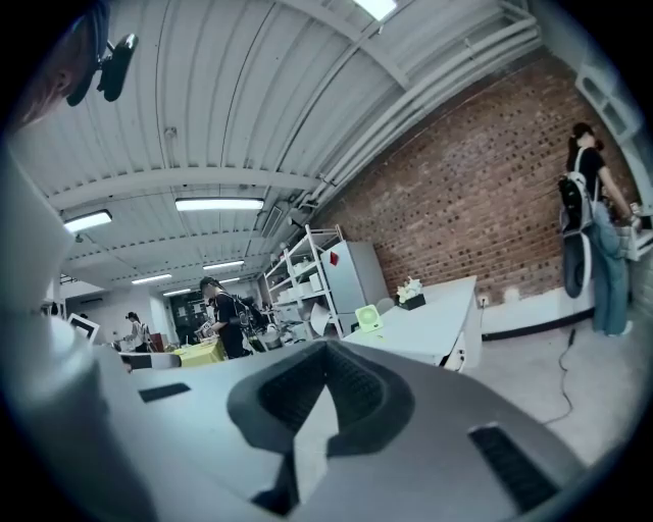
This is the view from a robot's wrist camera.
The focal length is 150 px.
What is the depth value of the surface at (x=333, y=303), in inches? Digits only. 82.2
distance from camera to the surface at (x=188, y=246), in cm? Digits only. 288.5
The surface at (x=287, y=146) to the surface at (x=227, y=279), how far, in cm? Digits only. 502.6
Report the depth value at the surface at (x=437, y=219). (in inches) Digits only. 57.1
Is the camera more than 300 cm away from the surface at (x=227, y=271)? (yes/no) Yes.
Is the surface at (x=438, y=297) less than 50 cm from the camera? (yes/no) No.
